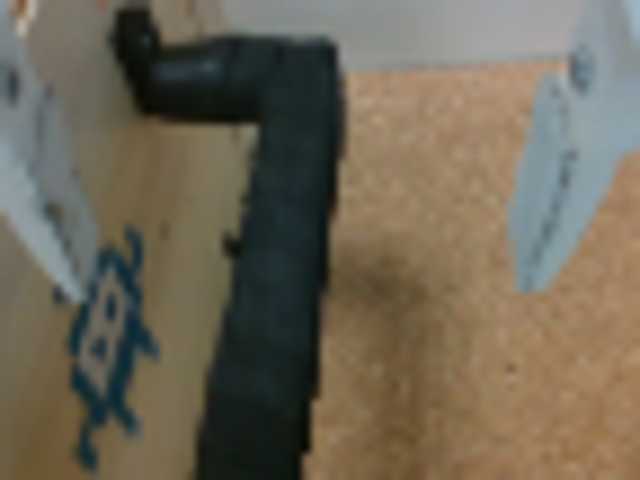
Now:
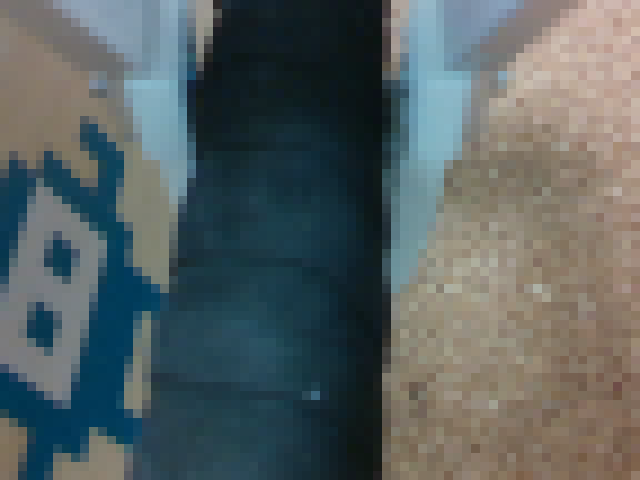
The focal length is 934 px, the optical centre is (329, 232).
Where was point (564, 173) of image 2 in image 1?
[402, 292]
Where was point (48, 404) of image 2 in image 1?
[97, 394]
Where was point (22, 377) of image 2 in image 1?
[89, 376]
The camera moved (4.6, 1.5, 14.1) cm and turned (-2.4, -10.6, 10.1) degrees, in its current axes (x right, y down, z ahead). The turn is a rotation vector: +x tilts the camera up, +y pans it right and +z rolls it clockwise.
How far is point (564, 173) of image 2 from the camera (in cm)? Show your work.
In image 1: (402, 292)
Lens distortion: small
With the camera's turn undone = (402, 292) rotated by (2.4, 10.6, -10.1) degrees = (586, 225)
Disparity in y = 225 - 173 = 52 px
Pixels from centre = 225 - 232 = -7 px
Depth = (focal length * move down - pixels from centre * move ahead) / disparity = (934 * 1.5 - (-7) * 14.1) / 52 = (1401 - (-98.7)) / 52 = 1499.7 / 52 = 28.8 cm
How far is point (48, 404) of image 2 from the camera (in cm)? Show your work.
In image 1: (97, 394)
Lens distortion: small
With the camera's turn undone = (97, 394) rotated by (2.4, 10.6, -10.1) degrees = (302, 372)
Disparity in x = 302 - 48 = 254 px
Pixels from centre = 302 - 329 = -27 px
Depth = (focal length * move right - pixels from centre * move ahead) / disparity = (934 * 4.6 - (-27) * 14.1) / 254 = (4296.4 - (-380.7)) / 254 = 4677.1 / 254 = 18.4 cm
